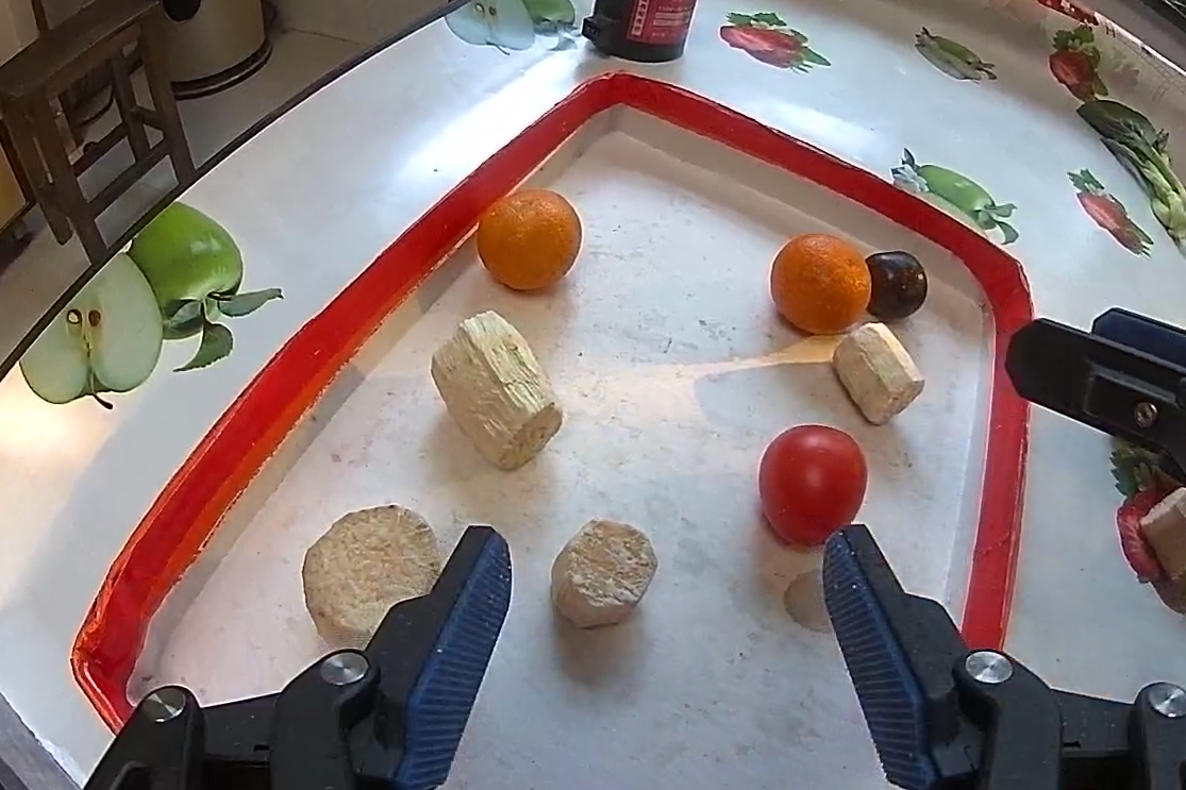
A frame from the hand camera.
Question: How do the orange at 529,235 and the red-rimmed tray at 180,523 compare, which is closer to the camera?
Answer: the red-rimmed tray

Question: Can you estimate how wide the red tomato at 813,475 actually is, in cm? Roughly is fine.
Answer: about 3 cm

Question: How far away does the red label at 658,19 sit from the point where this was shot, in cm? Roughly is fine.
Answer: about 33 cm

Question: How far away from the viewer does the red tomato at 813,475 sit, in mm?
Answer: about 173 mm

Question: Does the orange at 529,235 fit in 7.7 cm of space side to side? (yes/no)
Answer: yes

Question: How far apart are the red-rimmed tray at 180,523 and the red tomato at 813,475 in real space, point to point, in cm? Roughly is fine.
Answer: about 17 cm

